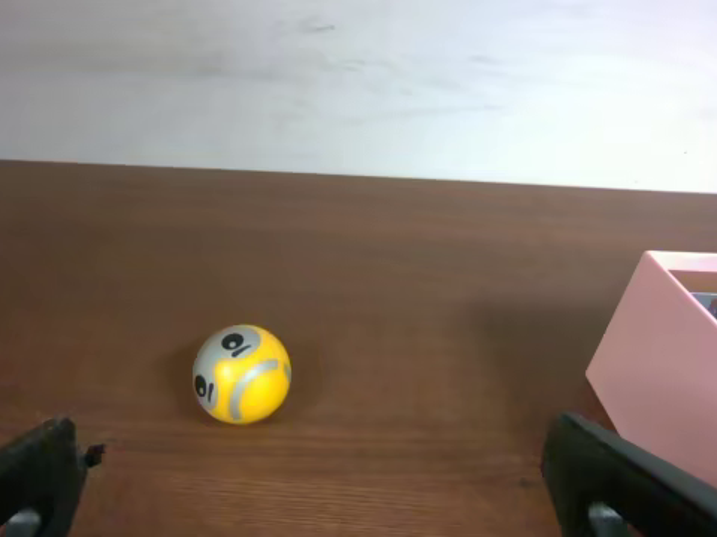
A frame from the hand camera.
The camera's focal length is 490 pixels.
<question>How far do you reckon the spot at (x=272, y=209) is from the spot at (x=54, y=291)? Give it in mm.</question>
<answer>231</answer>
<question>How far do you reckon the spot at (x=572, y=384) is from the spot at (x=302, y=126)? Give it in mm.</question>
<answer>410</answer>
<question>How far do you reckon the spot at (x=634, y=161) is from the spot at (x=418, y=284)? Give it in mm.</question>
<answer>369</answer>
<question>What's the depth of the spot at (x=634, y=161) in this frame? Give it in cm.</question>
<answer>61.8</answer>
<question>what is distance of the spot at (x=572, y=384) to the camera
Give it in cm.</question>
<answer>34.6</answer>
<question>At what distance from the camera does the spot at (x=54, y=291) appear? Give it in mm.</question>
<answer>384</answer>
